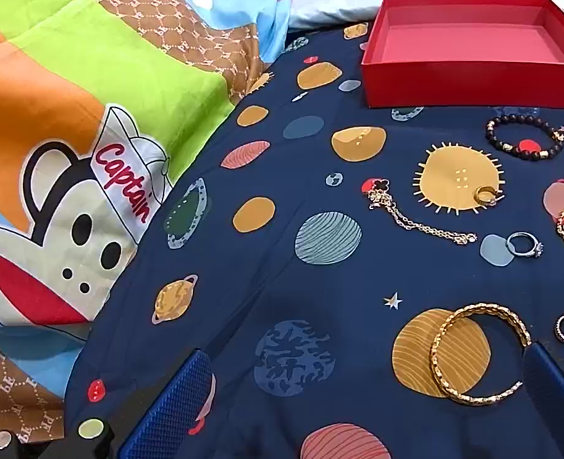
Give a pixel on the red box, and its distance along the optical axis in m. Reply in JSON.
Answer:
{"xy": [487, 83], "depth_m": 0.284}

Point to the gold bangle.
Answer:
(478,352)

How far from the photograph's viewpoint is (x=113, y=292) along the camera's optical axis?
0.978ft

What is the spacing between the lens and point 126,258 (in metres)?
0.33

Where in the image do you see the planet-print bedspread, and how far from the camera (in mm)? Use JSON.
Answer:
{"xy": [302, 266], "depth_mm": 252}

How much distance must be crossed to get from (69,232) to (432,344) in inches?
11.57

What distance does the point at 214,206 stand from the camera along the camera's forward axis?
0.32 m

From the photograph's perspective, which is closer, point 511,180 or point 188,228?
point 511,180

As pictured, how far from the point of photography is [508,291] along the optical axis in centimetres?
19.2

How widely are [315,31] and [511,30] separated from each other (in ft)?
0.97

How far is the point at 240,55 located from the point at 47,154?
292 mm

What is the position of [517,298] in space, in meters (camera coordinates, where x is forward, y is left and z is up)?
(0.187, -0.135, -0.041)

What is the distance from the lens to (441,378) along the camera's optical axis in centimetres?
17.5

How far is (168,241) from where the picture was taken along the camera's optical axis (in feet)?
1.03

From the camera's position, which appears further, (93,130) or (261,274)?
(93,130)

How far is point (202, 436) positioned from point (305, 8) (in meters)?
0.57

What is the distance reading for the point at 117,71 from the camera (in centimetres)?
33.3

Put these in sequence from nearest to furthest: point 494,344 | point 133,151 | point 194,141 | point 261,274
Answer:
point 494,344, point 261,274, point 133,151, point 194,141

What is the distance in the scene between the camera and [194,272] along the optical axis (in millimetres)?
280

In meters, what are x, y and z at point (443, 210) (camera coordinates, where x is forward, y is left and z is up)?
(0.246, -0.111, 0.013)
